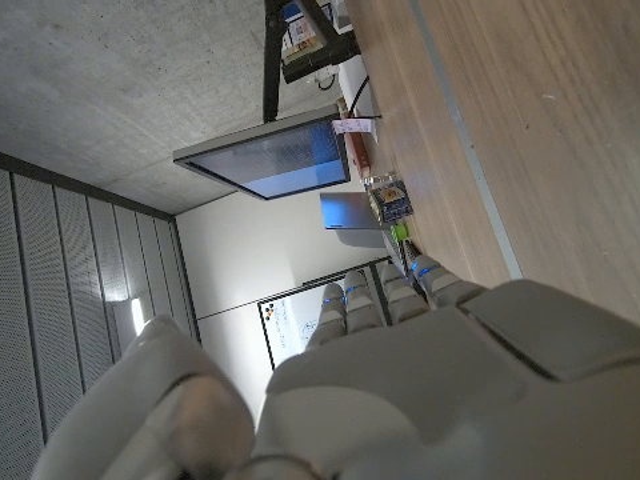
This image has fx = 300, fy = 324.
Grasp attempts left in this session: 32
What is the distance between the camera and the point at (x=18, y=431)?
about 104.8 cm
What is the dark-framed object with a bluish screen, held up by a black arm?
A computer monitor
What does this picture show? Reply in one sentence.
A grey robot hand is seen close up beside a wood-topped desk with a monitor and small items, with a whiteboard on the wall behind, all turned sideways.
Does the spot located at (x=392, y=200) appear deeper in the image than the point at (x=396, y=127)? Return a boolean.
true
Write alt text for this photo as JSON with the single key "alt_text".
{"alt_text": "Sideways view from a robot's wrist, with its grey hand reaching over a wooden desk in an office"}
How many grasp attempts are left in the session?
There are 32 grasp attempts left.
